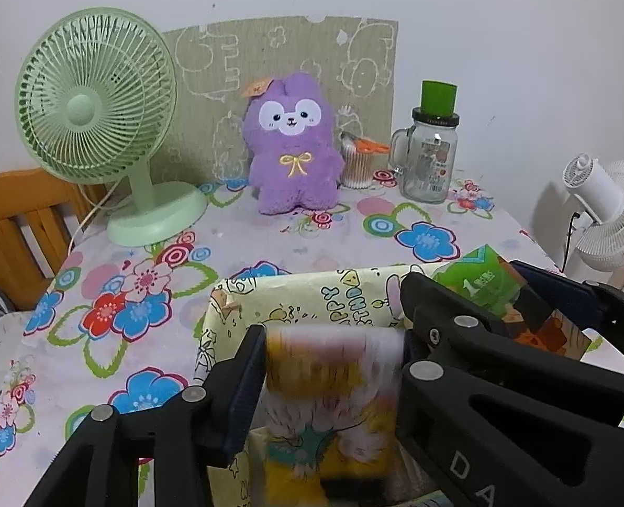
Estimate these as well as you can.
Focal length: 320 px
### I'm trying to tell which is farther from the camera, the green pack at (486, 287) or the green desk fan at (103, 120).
the green desk fan

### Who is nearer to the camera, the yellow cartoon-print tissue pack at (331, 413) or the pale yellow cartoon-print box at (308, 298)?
the yellow cartoon-print tissue pack

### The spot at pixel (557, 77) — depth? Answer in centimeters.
47.7 cm

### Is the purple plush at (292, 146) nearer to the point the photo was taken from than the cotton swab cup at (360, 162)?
yes

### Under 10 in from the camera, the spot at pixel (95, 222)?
no

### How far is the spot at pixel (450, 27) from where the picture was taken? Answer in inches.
16.9 in

